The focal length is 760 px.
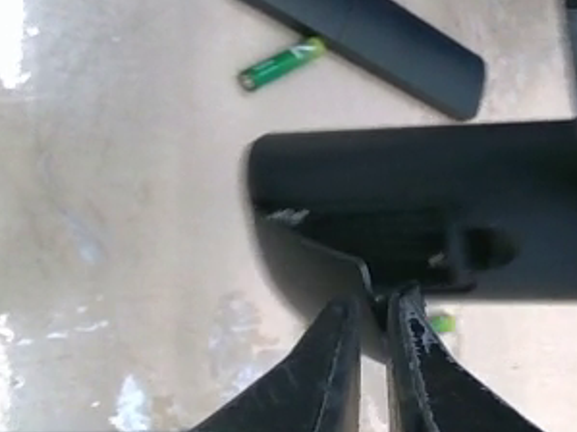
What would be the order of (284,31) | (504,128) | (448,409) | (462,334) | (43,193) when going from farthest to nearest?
(462,334), (284,31), (43,193), (504,128), (448,409)

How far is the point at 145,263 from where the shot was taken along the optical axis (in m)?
0.310

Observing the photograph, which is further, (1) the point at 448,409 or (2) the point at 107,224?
(2) the point at 107,224

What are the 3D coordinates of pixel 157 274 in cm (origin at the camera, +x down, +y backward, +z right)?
(2.4, -31.2, -5.2)

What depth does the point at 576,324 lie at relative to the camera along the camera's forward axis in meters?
0.446

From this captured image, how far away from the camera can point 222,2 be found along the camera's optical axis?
0.338m

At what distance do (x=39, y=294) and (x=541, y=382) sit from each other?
11.08 inches

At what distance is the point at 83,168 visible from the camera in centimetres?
30.1

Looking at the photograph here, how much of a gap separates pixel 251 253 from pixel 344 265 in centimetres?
15.8

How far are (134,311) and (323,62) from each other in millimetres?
146

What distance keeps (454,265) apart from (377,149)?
0.106 feet

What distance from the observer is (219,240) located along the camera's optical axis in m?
0.327

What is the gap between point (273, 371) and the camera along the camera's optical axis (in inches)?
4.04

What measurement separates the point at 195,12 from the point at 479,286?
0.206 meters

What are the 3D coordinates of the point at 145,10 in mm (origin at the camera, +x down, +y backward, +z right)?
(-84, -319, -58)

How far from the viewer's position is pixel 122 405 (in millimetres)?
300

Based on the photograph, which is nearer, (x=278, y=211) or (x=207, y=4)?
(x=278, y=211)

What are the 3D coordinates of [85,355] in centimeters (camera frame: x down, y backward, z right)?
(5.3, -29.5, -7.5)

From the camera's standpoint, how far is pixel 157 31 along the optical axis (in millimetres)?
321

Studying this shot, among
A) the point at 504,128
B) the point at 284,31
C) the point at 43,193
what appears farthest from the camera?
the point at 284,31

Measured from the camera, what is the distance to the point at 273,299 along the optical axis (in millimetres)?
339

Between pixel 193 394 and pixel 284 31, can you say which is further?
pixel 284 31

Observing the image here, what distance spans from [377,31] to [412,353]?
0.928ft
